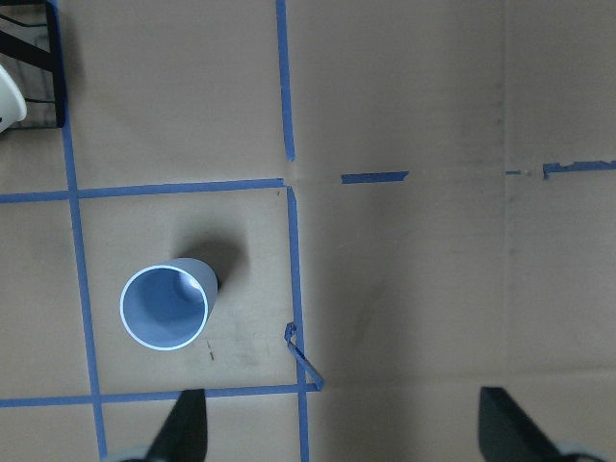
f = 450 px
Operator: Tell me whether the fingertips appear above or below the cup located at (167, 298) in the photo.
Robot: below
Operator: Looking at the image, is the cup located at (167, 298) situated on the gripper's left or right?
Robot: left
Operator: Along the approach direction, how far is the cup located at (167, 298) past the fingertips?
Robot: 12.7in
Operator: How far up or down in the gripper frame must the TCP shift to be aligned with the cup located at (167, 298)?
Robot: down: 1.9in
